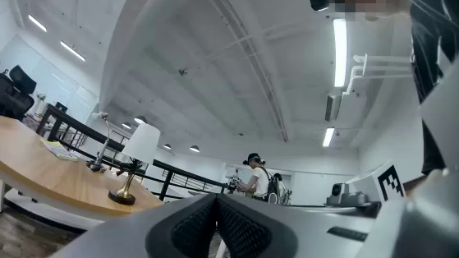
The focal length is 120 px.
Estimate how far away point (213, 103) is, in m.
4.425
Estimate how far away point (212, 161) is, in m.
6.752
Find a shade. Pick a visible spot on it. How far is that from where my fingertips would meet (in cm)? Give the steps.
Where the fingertips would meet: at (220, 191), depth ~ 11.0 cm
Shade: at (141, 145), depth ~ 52.4 cm
Ahead = object depth - fingertip depth = 52.4 - 11.0 = 41.4 cm
Right of the fingertips ~ -32.8 cm
Down from the fingertips ~ -0.1 cm
Straight-line distance = sqrt(ahead**2 + right**2 + down**2) = sqrt(41.4**2 + (-32.8)**2 + (-0.1)**2) = 52.8 cm
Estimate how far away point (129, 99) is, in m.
5.396
